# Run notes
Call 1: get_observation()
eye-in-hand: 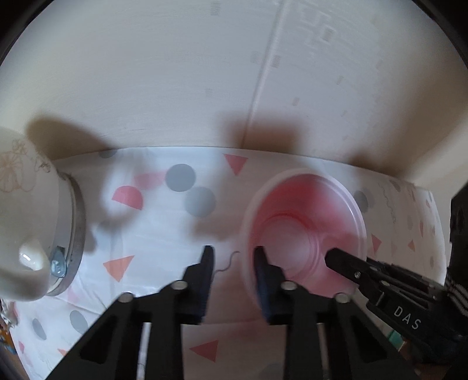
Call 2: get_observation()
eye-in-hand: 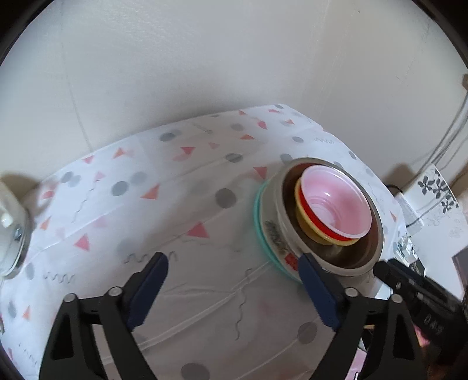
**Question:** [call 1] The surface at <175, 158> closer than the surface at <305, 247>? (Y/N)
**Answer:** N

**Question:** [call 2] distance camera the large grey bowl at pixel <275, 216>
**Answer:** Somewhere near 21.5 cm.

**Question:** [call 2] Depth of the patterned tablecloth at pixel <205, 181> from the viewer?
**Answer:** The depth is 28.6 cm.

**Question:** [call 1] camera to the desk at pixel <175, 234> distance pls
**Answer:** The camera is 15.9 cm from the desk at pixel <175, 234>.

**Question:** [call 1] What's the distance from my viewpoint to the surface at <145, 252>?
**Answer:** 14.8 cm or so.

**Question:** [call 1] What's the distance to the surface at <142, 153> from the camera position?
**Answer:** I'd say 18.3 cm.

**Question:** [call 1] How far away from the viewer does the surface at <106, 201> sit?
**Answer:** Around 15.8 cm.

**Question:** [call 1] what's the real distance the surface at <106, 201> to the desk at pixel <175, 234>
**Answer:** That's roughly 8.7 cm.

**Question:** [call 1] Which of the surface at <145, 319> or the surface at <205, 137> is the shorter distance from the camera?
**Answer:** The surface at <145, 319> is closer.

